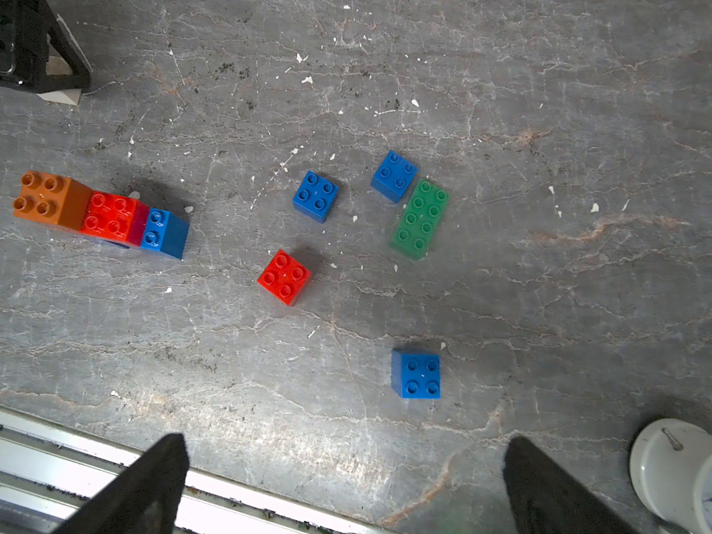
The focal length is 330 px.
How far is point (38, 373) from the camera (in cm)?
27.8
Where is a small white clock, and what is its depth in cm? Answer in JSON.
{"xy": [708, 488], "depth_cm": 25.1}
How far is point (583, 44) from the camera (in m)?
0.357
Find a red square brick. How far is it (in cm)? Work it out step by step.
Pixel: (285, 277)
Opposite edges: (268, 265), (300, 289)
Apparent span = sqrt((300 - 268)^2 + (289 - 265)^2) = 40 px
Real span: about 3.2 cm
Distance = focal length * real span / apparent span = 330 * 3.2 / 40 = 26.4 cm
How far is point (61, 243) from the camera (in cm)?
29.4
